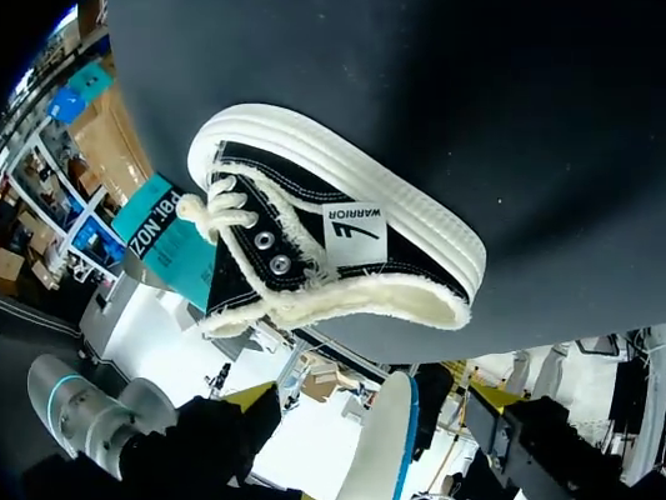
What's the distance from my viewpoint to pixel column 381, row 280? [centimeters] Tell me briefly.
In this image, the depth of pixel column 381, row 280 is roughly 14 cm.
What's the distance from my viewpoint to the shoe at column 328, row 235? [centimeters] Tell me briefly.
In this image, the depth of the shoe at column 328, row 235 is roughly 14 cm.
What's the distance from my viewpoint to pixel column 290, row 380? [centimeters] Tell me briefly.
In this image, the depth of pixel column 290, row 380 is roughly 136 cm.
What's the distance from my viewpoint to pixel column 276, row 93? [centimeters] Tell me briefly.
In this image, the depth of pixel column 276, row 93 is roughly 15 cm.
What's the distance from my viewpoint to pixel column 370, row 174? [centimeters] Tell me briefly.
In this image, the depth of pixel column 370, row 174 is roughly 15 cm.
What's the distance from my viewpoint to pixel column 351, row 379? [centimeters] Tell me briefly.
In this image, the depth of pixel column 351, row 379 is roughly 136 cm.
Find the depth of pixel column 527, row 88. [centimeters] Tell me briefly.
From the lens, pixel column 527, row 88 is about 7 cm away.
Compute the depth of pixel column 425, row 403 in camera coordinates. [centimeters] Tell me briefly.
Pixel column 425, row 403 has a depth from the camera of 165 cm.
